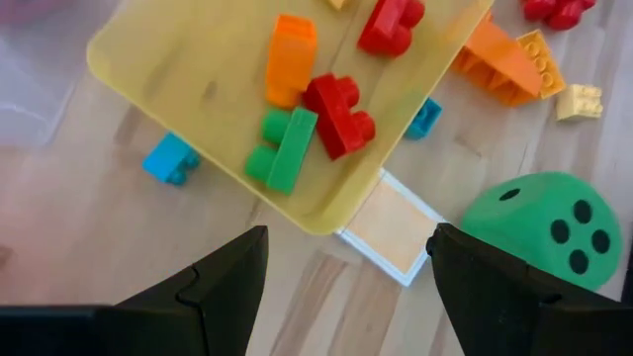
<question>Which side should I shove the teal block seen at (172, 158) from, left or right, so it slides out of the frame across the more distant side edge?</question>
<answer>Left</answer>
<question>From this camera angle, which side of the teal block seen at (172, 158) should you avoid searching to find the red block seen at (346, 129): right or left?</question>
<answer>Left</answer>
